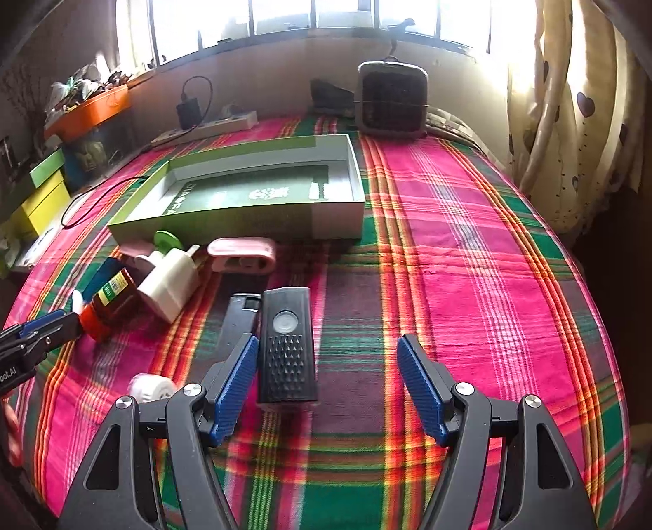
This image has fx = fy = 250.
<question>In terms of distance from the camera, by what margin does the white charger @ (169, 285) exceed the black ribbed torch @ (288, 348)? Answer in a sentence.</question>
<answer>The range offset of the white charger @ (169, 285) beyond the black ribbed torch @ (288, 348) is 2.3 centimeters.</answer>
<question>Please give distance of the plaid bedcover @ (472, 245) from the white charger @ (169, 285). Answer in a sentence.</question>
<answer>Between the plaid bedcover @ (472, 245) and the white charger @ (169, 285), the distance is 23.0 centimeters.</answer>
<question>How far are the black ribbed torch @ (288, 348) and the open green box @ (261, 210) from each other? Answer in a sentence.</question>
<answer>The vector from the black ribbed torch @ (288, 348) to the open green box @ (261, 210) has a length of 10.3 centimeters.</answer>
